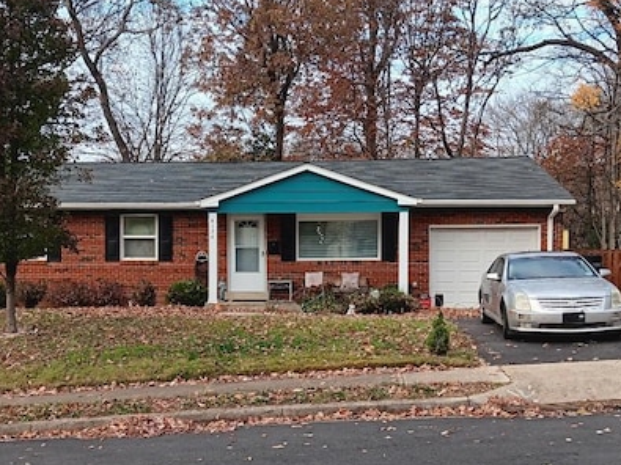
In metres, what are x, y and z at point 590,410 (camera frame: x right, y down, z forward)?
(2.96, 1.90, 8.41)

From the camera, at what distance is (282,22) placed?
3162 cm

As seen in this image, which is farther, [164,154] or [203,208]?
[164,154]

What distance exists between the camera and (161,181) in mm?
22214

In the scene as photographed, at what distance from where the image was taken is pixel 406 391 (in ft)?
30.3

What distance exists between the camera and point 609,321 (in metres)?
12.7

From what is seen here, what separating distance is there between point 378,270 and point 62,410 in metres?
12.7

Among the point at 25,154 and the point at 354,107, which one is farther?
the point at 354,107

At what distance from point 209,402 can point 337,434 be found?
77.9 inches

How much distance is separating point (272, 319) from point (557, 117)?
97.7 feet

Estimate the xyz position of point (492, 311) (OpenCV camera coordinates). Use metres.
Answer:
(3.42, 1.50, 14.94)

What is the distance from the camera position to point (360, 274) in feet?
67.5

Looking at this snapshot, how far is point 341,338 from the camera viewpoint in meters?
12.8

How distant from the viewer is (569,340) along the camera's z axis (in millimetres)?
13084

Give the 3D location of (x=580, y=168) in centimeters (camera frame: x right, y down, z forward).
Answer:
(1393, -324, 4180)

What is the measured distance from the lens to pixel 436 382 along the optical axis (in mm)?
9640

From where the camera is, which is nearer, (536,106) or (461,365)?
(461,365)

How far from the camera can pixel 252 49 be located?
3257 centimetres

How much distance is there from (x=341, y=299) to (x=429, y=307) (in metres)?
2.38

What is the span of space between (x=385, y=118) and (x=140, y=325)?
22190 millimetres

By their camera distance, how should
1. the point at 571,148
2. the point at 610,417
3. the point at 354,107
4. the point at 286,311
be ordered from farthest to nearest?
the point at 571,148, the point at 354,107, the point at 286,311, the point at 610,417

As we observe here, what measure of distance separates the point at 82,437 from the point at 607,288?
8.96 meters

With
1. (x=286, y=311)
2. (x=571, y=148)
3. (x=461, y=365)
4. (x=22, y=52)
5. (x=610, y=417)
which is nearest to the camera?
(x=610, y=417)
